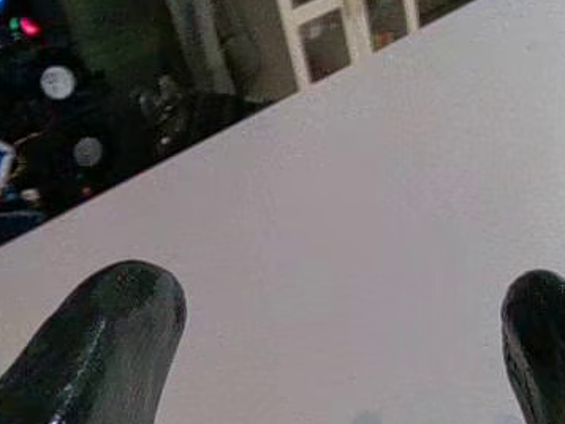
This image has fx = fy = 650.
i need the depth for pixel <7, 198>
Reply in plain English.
I'd say 72.5 cm.
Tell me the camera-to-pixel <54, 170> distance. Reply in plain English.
The depth is 93.3 cm.
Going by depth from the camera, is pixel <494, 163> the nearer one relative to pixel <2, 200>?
Yes.
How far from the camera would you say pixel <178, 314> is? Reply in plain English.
About 10.5 cm.
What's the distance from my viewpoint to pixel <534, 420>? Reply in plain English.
Around 9.0 cm.
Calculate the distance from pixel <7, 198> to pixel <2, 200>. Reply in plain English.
That's roughly 0.5 cm.
